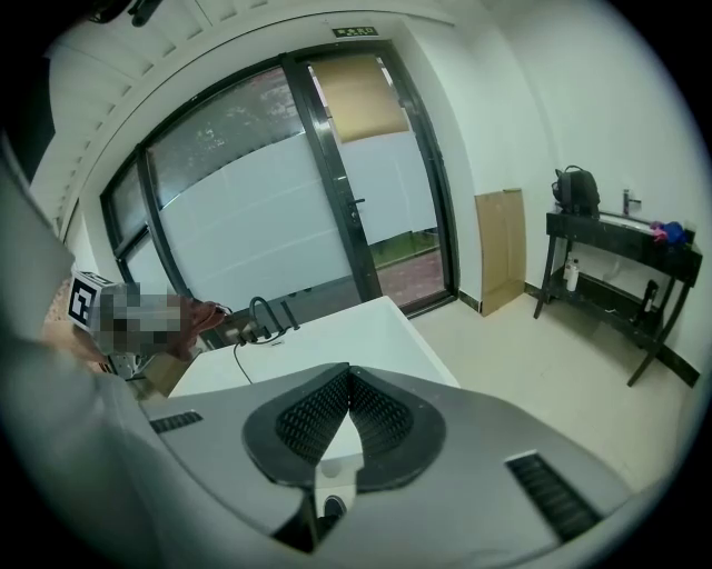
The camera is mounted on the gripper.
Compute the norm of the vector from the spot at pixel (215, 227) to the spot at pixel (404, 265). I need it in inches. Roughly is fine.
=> Approximately 64 inches.
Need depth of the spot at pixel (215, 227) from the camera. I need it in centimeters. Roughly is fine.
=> Maybe 109 centimeters.
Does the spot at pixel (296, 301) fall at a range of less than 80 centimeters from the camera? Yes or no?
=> no
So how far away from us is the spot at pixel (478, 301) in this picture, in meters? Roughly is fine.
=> 1.26 meters or so.
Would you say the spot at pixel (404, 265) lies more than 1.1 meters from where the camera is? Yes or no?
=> yes
